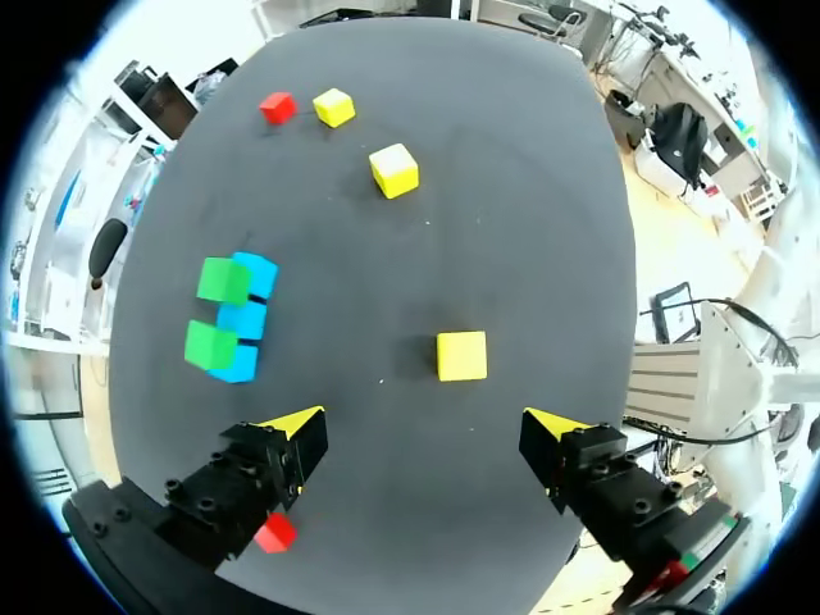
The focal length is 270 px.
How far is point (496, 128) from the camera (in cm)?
23.1
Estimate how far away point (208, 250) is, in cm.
21.1
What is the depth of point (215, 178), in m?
0.225
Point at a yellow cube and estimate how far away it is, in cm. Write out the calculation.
Position in the image: (460, 356)
Edges: (460, 332), (463, 381)
Apparent size = √((463 - 460)² + (381 - 332)²) = 49 px
True size ≈ 3.1 cm
Distance from the camera = focal length · true size / apparent size = 270 · 3.1 / 49 = 17.1 cm
